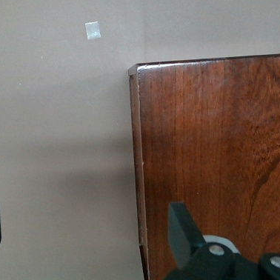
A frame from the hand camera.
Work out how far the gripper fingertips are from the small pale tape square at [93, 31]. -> 405 mm
